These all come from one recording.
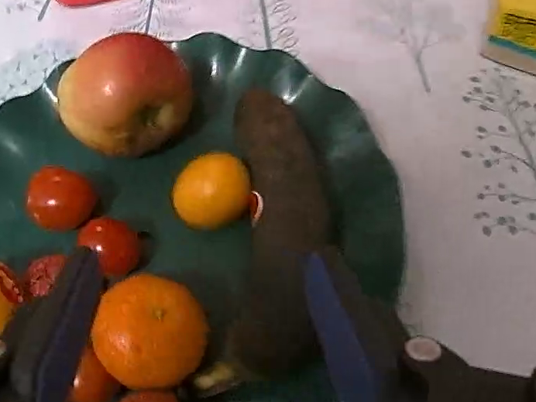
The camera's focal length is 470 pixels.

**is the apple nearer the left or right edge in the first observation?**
Left

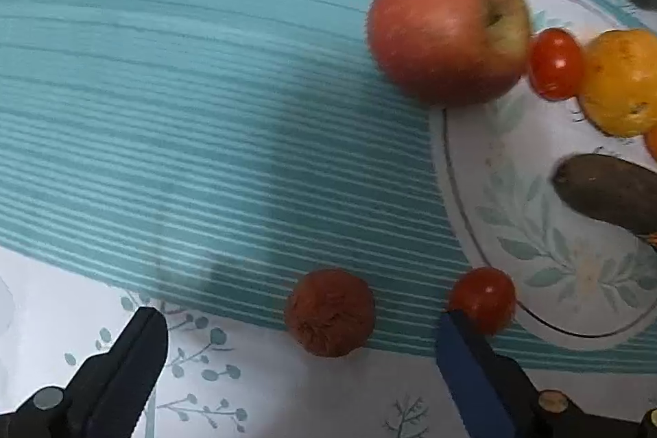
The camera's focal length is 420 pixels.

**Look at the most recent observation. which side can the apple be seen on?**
Right

